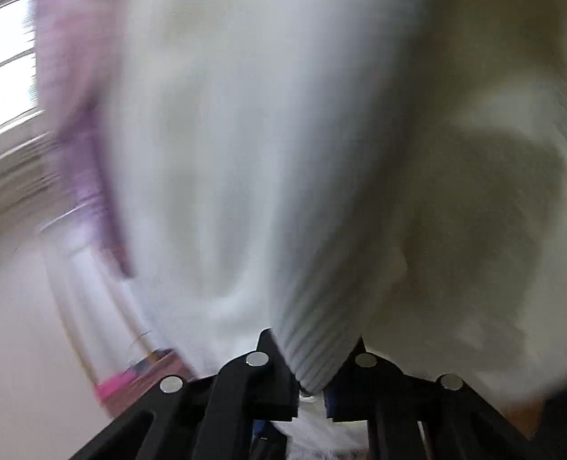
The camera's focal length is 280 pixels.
The camera sees the surface at (77,278) at a depth of 6 ft.
Going straight from the surface at (266,457) to the surface at (98,319) covers 7 ft.
Looking through the camera, the surface at (89,288) is about 6 ft away.
In the comparison between the surface at (98,319) and the surface at (160,373), the closer to the camera is the surface at (160,373).
From the lens, the surface at (83,289) is about 6 ft away.
Looking at the surface at (100,321) and the surface at (266,457), the one further back is the surface at (100,321).
The segment joining the surface at (89,288) and the surface at (100,321) has a length of 1 ft.
